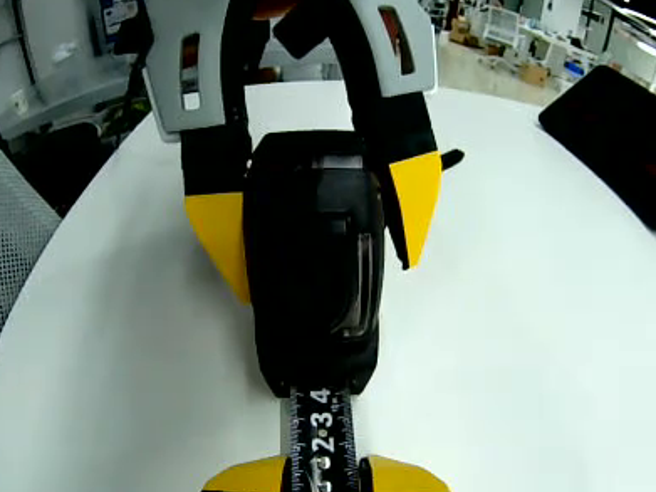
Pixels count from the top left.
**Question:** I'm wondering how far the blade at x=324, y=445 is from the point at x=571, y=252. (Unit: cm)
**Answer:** 20.4 centimeters

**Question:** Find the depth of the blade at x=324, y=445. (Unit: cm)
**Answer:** 11.2 centimeters

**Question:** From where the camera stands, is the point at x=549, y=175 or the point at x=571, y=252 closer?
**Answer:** the point at x=571, y=252

